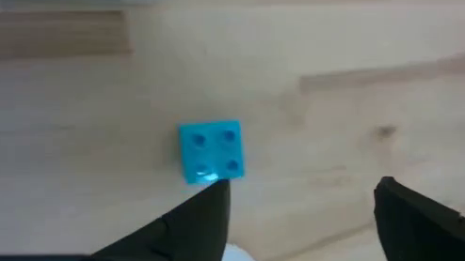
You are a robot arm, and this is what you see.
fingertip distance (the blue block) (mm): 68
